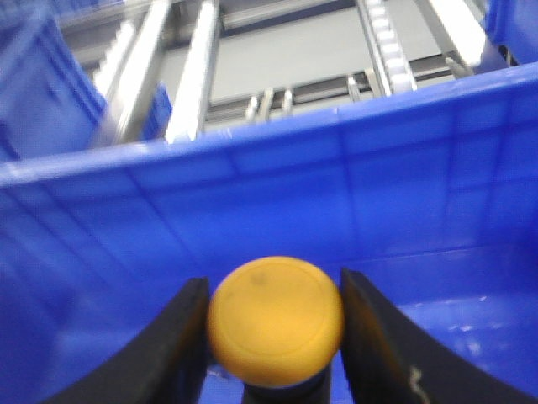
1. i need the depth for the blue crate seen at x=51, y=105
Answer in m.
0.482 metres.
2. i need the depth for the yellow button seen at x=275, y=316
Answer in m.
0.097 metres.
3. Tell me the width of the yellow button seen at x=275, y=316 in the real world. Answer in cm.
3.3 centimetres.
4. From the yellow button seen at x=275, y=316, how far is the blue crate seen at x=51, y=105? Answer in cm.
48.0 centimetres.
